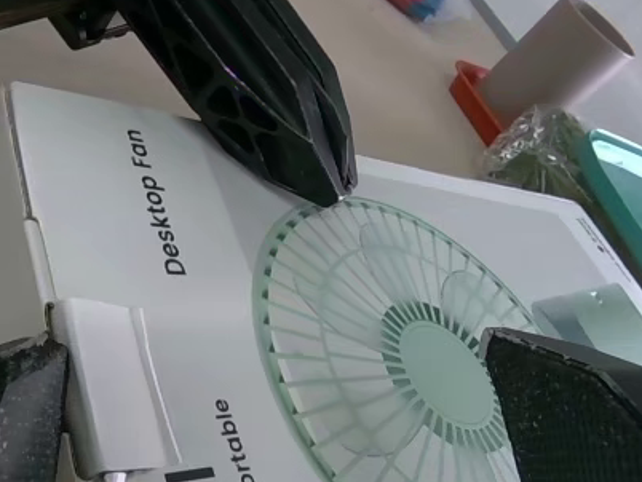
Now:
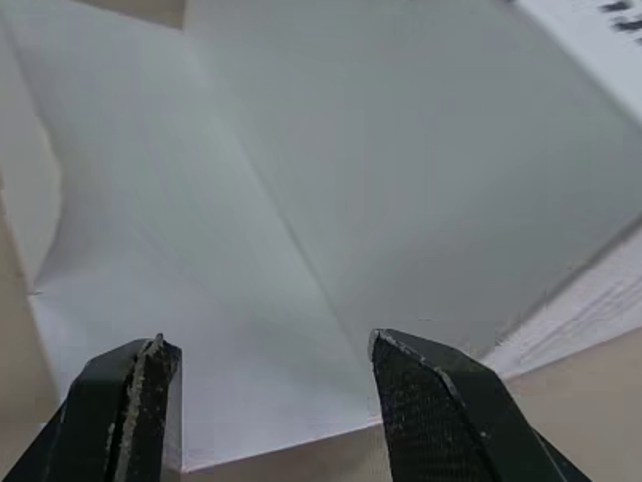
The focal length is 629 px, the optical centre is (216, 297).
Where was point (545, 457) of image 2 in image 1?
on the gripper
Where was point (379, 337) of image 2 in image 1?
on the gripper
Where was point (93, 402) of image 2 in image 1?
on the gripper
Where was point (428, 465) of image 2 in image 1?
on the gripper
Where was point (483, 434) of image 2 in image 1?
on the gripper
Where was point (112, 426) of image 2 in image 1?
on the gripper
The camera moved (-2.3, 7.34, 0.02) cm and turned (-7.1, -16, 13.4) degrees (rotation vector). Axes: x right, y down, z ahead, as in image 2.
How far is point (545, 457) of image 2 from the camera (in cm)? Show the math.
Same point in image 1: it moves with the camera, so can't triangulate
Estimated depth ≈ 6.4 cm
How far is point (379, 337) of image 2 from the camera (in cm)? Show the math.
Same point in image 1: it moves with the camera, so can't triangulate
Estimated depth ≈ 10.0 cm
